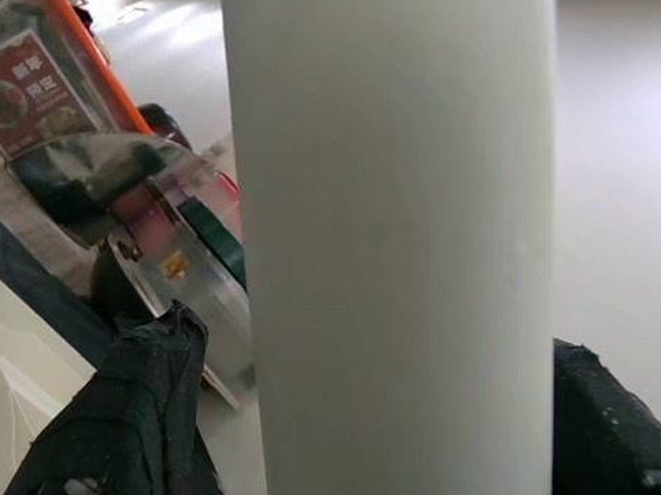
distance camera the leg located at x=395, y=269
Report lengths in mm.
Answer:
62 millimeters
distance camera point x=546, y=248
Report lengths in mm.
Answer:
66 millimeters
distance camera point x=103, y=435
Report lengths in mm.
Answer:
66 millimeters
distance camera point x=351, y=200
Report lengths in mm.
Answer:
62 millimeters
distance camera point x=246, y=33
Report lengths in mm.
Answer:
66 millimeters
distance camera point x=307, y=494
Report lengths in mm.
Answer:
69 millimeters
